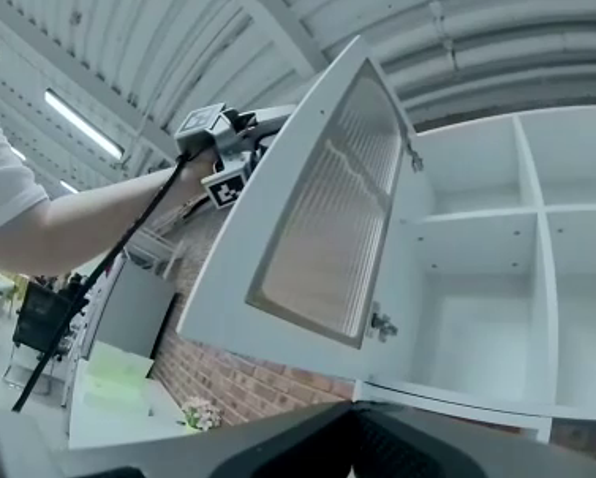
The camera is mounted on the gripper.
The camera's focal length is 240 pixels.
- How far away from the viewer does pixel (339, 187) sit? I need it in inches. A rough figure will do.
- The camera is 14 inches from pixel (339, 187).
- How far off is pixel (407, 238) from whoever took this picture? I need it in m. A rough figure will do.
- The camera is 0.49 metres from pixel (407, 238).
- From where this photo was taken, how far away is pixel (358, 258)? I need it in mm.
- That's 361 millimetres.
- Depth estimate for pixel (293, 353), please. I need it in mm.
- Depth: 255 millimetres.
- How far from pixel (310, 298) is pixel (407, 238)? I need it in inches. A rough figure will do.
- Estimated: 12 inches.
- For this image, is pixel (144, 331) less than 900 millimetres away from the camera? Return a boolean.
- False
